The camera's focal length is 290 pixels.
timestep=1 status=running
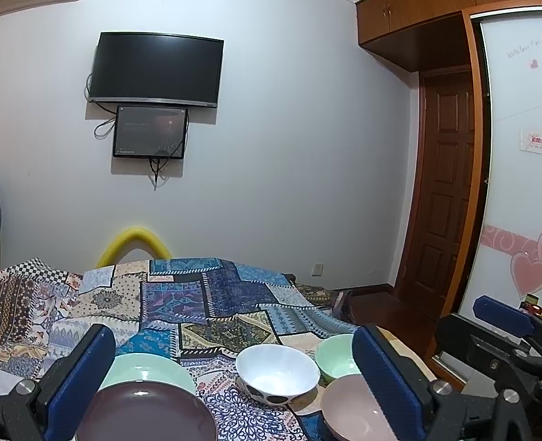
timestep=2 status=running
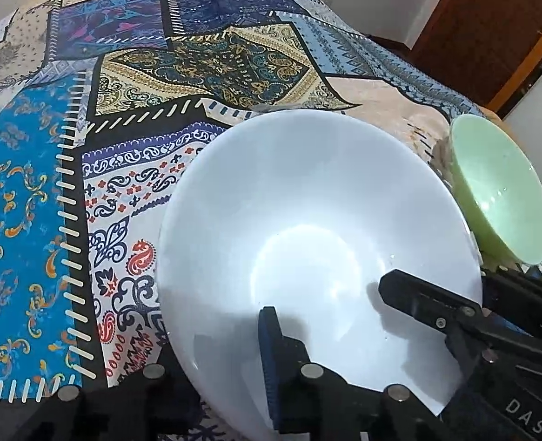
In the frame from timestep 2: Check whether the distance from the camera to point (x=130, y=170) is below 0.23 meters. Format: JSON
{"result": true}
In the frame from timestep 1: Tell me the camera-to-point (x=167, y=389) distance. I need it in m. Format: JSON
{"result_m": 0.36}
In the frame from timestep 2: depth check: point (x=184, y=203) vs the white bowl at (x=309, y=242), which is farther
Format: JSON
{"result": "white bowl at (x=309, y=242)"}
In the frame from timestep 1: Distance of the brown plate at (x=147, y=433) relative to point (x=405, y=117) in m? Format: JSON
{"result_m": 2.67}
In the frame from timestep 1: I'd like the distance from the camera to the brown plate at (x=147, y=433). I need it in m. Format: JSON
{"result_m": 0.28}
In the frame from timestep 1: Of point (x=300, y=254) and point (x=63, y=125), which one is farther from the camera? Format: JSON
{"result": "point (x=300, y=254)"}
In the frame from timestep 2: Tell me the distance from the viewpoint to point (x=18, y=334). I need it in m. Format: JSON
{"result_m": 0.10}
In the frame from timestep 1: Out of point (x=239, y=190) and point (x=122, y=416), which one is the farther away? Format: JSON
{"result": "point (x=239, y=190)"}
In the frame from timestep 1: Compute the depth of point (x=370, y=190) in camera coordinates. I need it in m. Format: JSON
{"result_m": 2.18}
